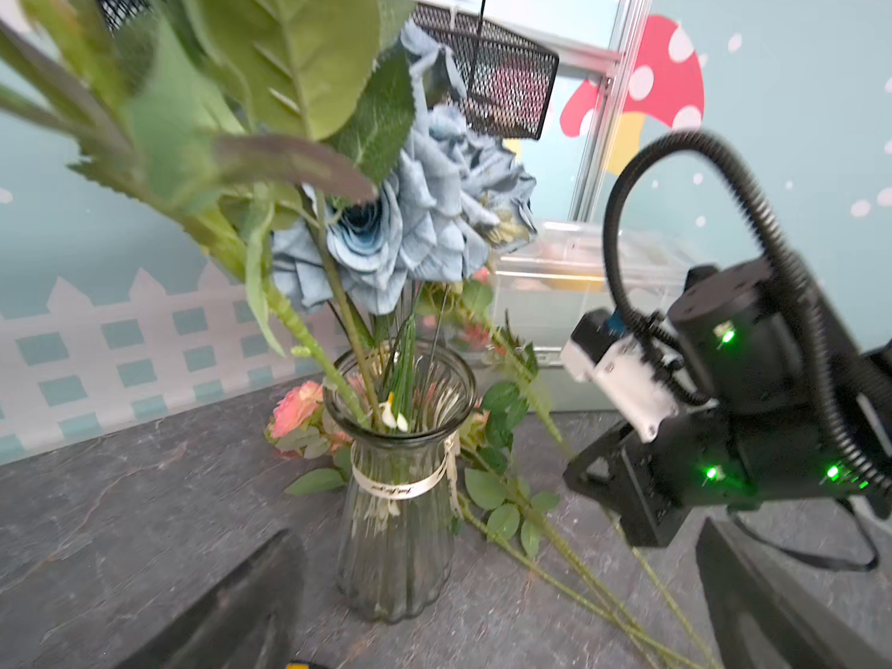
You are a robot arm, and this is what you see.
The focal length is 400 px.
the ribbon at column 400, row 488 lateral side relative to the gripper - Left
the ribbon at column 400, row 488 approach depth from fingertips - 13cm
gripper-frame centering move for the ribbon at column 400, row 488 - Left by 7cm, then down by 12cm
